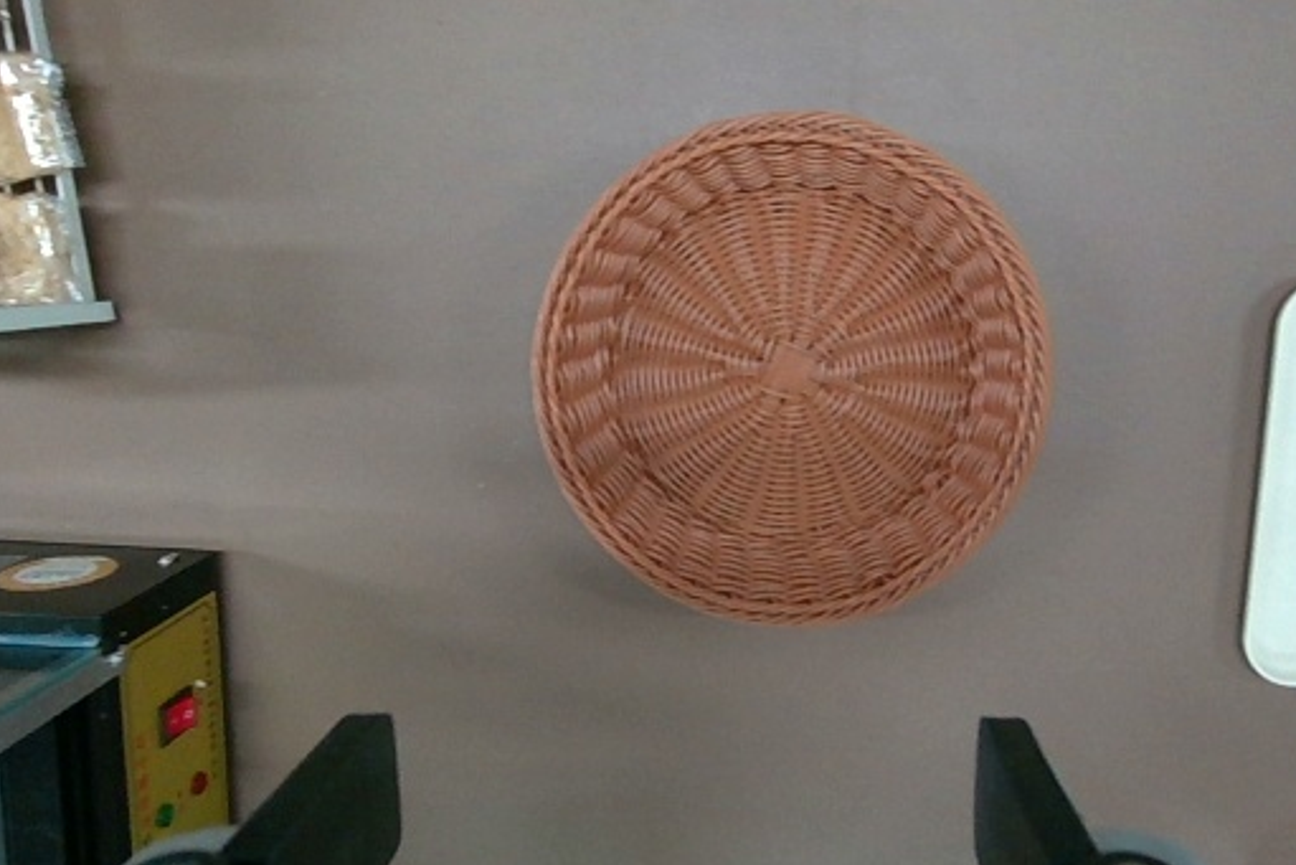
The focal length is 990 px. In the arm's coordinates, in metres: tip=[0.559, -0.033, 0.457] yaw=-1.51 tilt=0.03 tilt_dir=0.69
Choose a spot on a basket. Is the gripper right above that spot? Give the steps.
Basket: at (792, 366)
Where the gripper would land: (756, 400)
Gap right in the picture ≈ 0.022 m
Gap up in the picture ≈ 0.021 m
Picture right, in the arm's axes = (cos(yaw), sin(yaw)) = (cos(-1.51), sin(-1.51)) = (0.061, -0.998)
Picture up, in the arm's axes = (-sin(yaw), cos(yaw)) = (0.998, 0.061)
Move = gap right × picture right + gap up × picture up = 0.022 × (0.061, -0.998) + 0.021 × (0.998, 0.061) = (0.022, -0.021) m
New position = tip + move = (0.559, -0.033) + (0.022, -0.021) = (0.581, -0.054) m
Length of the move = √(0.022² + (-0.021)²) = 0.030 m
Lined up (within 0.02 m)? 0.030 ≥ 0.02, so no
